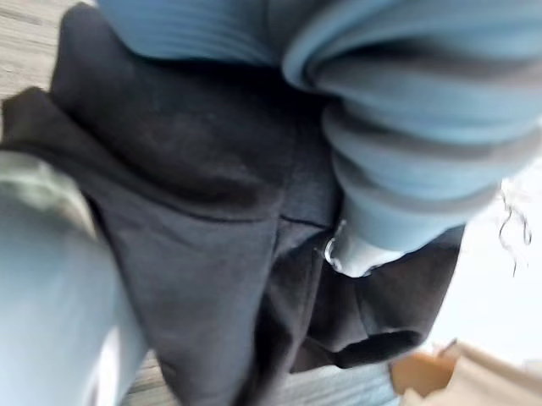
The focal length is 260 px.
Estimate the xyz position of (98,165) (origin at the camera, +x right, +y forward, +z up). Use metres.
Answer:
(-0.054, 0.077, 0.014)

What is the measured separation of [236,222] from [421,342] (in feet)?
0.459

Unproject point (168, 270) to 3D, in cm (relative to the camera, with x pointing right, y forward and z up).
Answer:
(-3.8, 8.9, -2.1)

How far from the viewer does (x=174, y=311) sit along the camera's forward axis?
3.72 inches

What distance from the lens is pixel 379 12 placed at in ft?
0.154

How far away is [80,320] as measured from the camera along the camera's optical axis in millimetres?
78

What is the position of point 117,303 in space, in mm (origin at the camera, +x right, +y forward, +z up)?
(-55, 88, -32)

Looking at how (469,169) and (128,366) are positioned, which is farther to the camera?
(128,366)

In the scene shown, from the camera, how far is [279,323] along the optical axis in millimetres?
117

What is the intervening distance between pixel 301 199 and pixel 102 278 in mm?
71

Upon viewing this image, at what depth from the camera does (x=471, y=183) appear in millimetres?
70

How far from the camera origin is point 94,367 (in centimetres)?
8.5

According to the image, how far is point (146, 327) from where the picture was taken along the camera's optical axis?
0.097 metres

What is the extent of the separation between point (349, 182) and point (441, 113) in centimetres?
3.2

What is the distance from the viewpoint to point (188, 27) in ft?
0.223

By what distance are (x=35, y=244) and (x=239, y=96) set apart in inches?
2.82

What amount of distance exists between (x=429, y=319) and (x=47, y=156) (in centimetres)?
18.1

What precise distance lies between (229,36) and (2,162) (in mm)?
75

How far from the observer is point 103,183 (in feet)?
0.251

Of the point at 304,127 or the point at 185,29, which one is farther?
the point at 304,127

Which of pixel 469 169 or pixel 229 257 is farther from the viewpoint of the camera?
pixel 229 257
